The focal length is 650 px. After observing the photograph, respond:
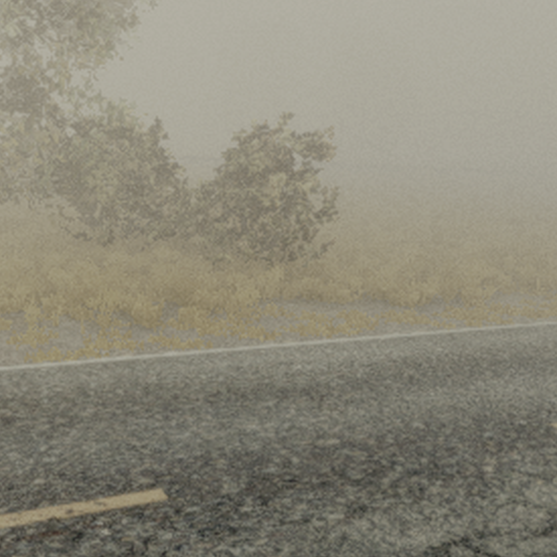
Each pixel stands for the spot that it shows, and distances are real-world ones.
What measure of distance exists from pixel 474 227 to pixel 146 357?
1945 centimetres

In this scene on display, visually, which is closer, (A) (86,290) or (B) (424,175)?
(A) (86,290)

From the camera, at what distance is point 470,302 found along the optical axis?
15.5m

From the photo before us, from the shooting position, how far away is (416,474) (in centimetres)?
686

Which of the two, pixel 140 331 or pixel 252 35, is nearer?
pixel 140 331

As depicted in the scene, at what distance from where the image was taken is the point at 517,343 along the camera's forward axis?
12298 millimetres

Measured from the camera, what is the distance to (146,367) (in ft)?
28.9

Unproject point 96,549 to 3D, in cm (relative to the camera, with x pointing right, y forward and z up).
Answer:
(-142, 475, -213)

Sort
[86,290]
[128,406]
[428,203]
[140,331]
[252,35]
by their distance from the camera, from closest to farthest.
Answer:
[128,406]
[140,331]
[86,290]
[428,203]
[252,35]

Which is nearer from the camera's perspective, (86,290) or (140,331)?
(140,331)

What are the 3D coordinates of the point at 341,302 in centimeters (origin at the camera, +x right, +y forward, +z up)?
(119, 1449, -56)

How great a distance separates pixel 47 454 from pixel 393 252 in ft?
49.5

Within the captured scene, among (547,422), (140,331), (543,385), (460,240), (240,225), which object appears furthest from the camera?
(460,240)

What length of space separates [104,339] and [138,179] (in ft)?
28.8

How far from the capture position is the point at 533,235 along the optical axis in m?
24.1

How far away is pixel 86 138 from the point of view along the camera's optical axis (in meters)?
15.4

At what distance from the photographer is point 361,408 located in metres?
8.35
